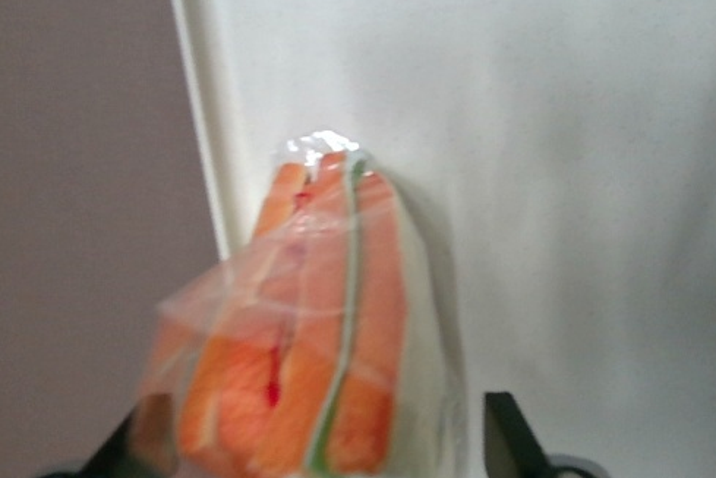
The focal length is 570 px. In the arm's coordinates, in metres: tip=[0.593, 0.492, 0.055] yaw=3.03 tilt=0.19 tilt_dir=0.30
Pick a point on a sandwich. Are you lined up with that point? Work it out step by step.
Sandwich: at (319, 354)
Spot straight below the gripper: (334, 401)
Gap right in the picture ≈ 0.004 m
Gap up in the picture ≈ 0.029 m
Picture right, in the arm's axes = (cos(yaw), sin(yaw)) = (cos(3.03), sin(3.03)) = (-0.994, 0.111)
Picture up, in the arm's axes = (-sin(yaw), cos(yaw)) = (-0.111, -0.994)
Move = gap right · picture right + gap up · picture up = 0.004 · (-0.994, 0.111) + 0.029 · (-0.111, -0.994) = (-0.007, -0.028) m
Goal = tip + move = (0.593, 0.492) + (-0.007, -0.028) = (0.586, 0.464) m
Distance to move = √((-0.007)² + (-0.028)²) = 0.029 m
Lined up (within 0.02 m)? 0.029 ≥ 0.02, so no
